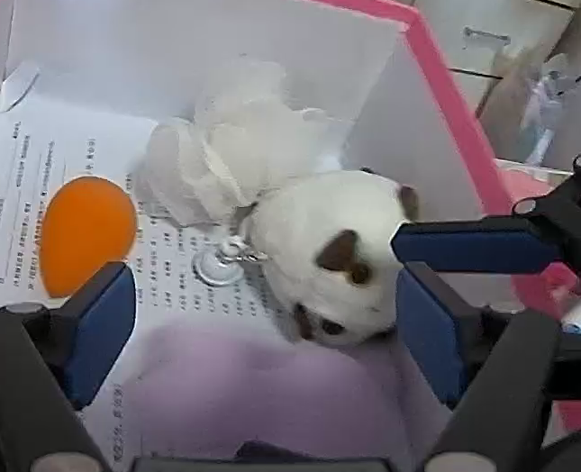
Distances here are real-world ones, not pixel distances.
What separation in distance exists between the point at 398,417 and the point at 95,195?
0.16 metres

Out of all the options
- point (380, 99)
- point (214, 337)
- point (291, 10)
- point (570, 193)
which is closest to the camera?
point (570, 193)

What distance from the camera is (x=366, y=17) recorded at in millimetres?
323

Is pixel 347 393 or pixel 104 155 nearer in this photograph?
pixel 347 393

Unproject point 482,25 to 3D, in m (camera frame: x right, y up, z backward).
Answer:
(0.354, 0.373, -1.146)

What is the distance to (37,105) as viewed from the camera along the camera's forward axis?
33.4 centimetres

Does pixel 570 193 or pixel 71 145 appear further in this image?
pixel 71 145

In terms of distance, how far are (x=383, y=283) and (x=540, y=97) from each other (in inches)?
40.66

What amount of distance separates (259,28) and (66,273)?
0.499ft

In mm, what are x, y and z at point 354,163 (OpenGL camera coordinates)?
(35, 40, -370)

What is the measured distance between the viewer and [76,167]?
321 mm

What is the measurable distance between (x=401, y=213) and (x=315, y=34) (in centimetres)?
11.0

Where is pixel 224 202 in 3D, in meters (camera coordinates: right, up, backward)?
(-0.029, 0.015, -0.296)

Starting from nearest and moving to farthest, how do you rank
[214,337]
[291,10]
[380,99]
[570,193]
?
[570,193] < [214,337] < [291,10] < [380,99]

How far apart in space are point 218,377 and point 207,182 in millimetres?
89

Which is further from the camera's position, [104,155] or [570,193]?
[104,155]

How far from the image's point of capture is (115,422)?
9.42 inches

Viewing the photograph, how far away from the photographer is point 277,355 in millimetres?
260

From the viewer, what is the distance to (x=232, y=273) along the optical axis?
30.4 cm

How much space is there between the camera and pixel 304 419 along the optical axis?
0.24 meters

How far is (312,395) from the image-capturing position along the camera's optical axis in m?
0.25

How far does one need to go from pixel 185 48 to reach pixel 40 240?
12.4 cm

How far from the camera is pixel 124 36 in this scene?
31.3 cm
